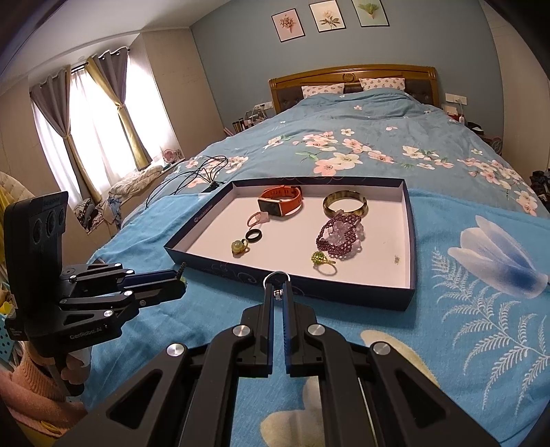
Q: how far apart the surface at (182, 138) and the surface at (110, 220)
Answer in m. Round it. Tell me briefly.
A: Estimated: 1.3 meters.
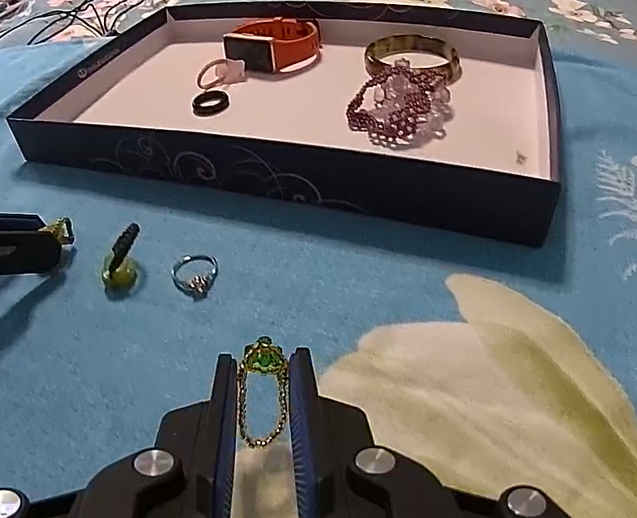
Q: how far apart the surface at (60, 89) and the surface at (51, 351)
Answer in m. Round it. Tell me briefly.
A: Estimated: 0.2 meters.
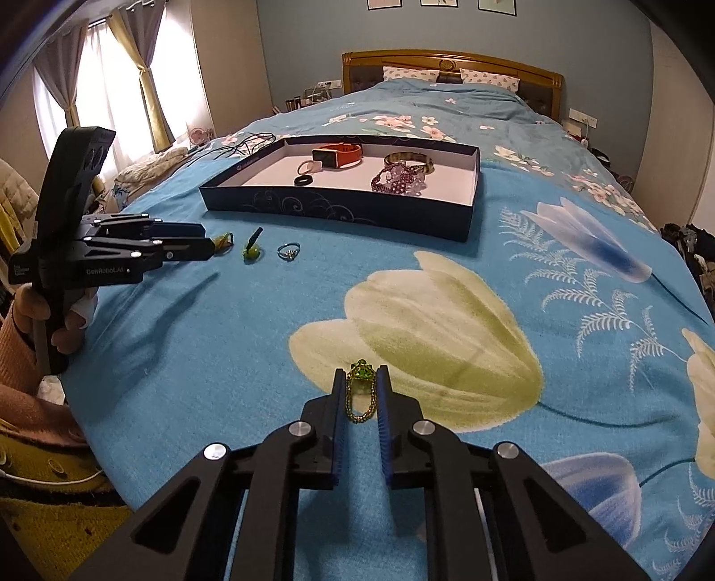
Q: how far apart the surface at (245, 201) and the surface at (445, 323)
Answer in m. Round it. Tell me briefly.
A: Estimated: 0.2 meters.
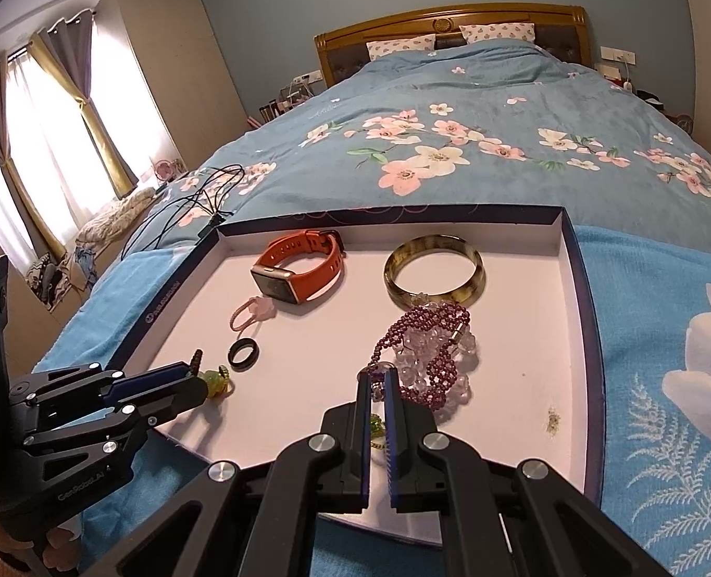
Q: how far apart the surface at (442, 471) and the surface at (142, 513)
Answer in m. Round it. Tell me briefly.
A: Estimated: 0.2 meters.
